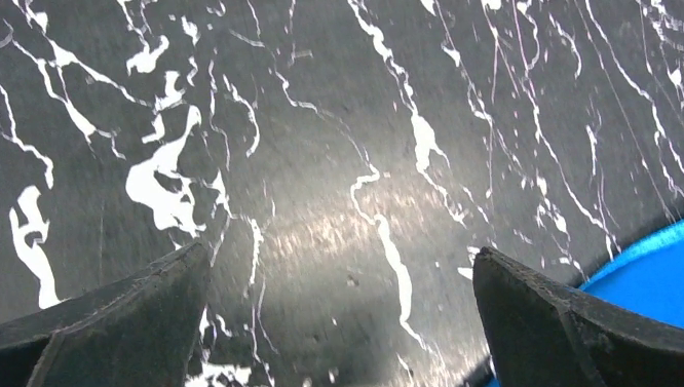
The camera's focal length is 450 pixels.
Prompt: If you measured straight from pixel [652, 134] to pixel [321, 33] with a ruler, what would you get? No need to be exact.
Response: 20 centimetres.

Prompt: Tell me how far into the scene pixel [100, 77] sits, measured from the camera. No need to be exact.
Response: 20 centimetres.

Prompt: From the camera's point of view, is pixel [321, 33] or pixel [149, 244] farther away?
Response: Pixel [321, 33].

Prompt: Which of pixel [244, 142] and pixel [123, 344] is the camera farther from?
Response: Pixel [244, 142].

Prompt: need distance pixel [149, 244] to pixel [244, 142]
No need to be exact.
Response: 6 centimetres.

